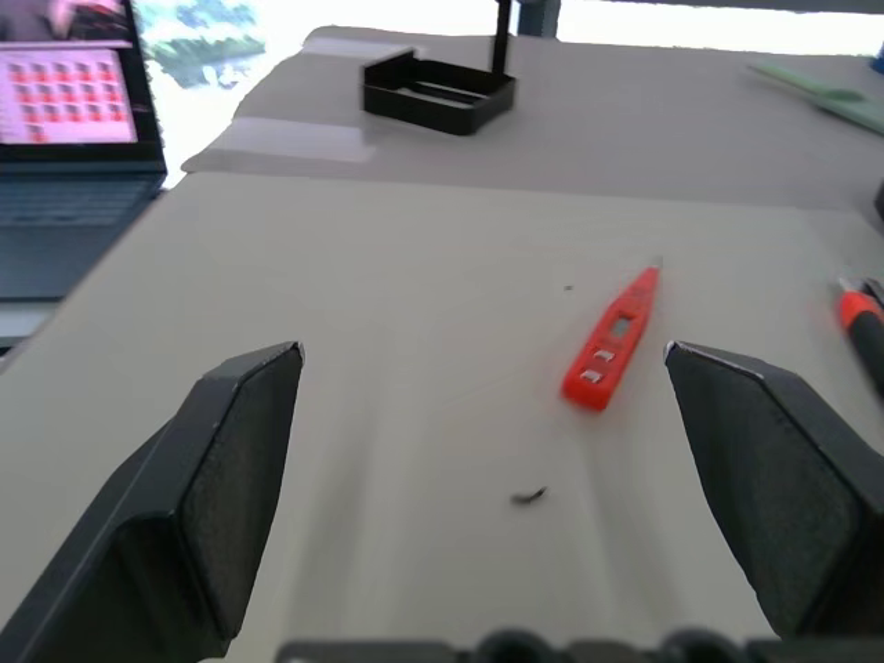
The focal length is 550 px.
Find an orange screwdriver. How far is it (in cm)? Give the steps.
Position in the image: (611, 341)
Opposite edges: (596, 324), (636, 347)
Size in pixels = √((636 - 596)² + (347 - 324)²) = 46 px
Physical size ≈ 1.6 cm
Depth = focal length · physical size / size in pixels = 550 · 1.6 / 46 = 19.1 cm
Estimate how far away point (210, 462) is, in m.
0.07
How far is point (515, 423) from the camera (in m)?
0.18
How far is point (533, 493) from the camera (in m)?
0.16
